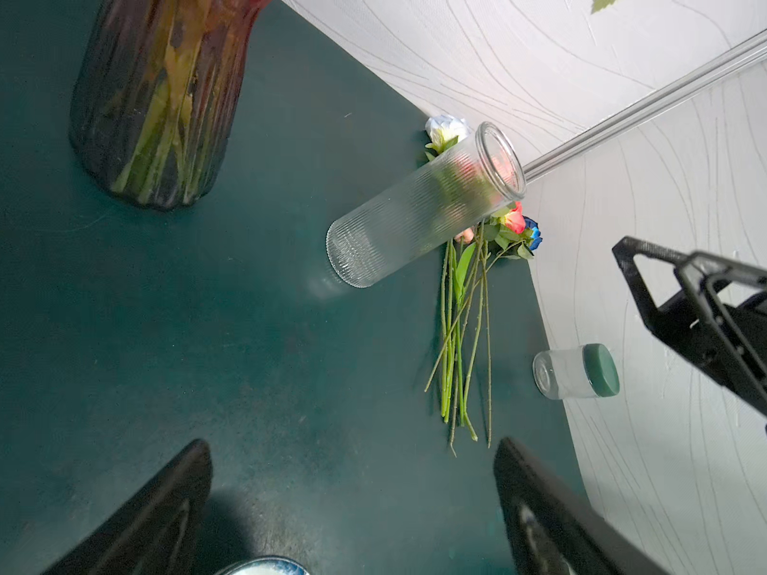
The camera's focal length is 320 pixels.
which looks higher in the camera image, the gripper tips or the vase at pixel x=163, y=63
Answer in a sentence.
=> The vase at pixel x=163, y=63 is higher in the camera image.
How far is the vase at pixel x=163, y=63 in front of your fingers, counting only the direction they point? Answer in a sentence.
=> It's 6.0 inches.
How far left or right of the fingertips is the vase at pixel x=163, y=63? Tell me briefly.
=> 4.2 inches to the left or so.
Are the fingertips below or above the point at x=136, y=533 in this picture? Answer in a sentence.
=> The fingertips appear above the point at x=136, y=533 in the picture.
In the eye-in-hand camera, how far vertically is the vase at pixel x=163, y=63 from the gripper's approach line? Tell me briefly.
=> 4.3 inches up relative to the gripper axis.
